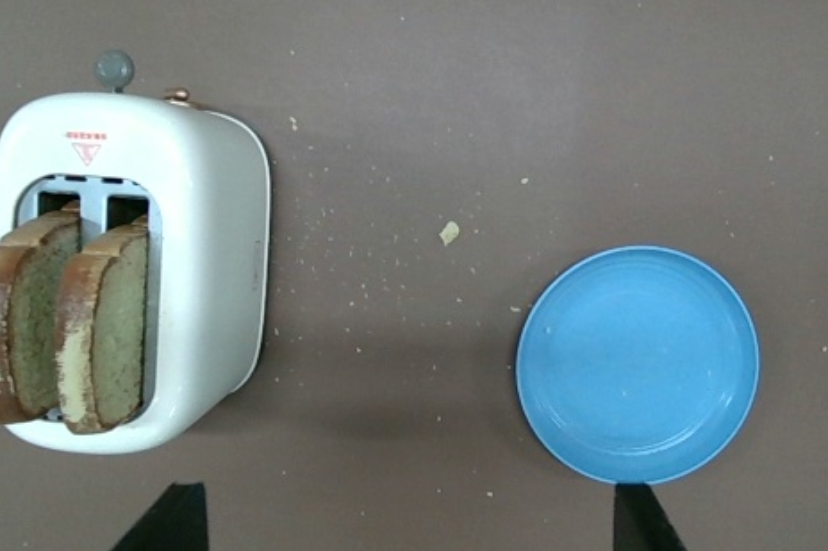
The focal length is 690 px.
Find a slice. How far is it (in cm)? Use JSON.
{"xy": [15, 280], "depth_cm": 34.8}
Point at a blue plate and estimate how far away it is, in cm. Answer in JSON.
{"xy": [637, 353], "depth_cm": 57.5}
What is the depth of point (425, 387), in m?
0.58
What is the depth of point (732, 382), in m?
0.57
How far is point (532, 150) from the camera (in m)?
0.57
